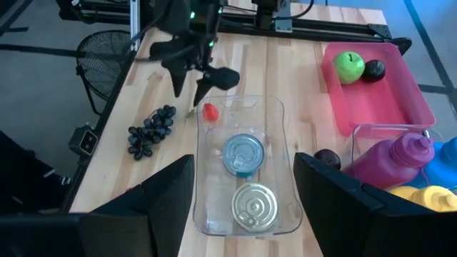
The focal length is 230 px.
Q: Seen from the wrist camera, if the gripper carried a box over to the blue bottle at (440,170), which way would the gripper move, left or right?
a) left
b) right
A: b
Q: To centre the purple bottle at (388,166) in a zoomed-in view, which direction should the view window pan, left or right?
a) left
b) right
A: b
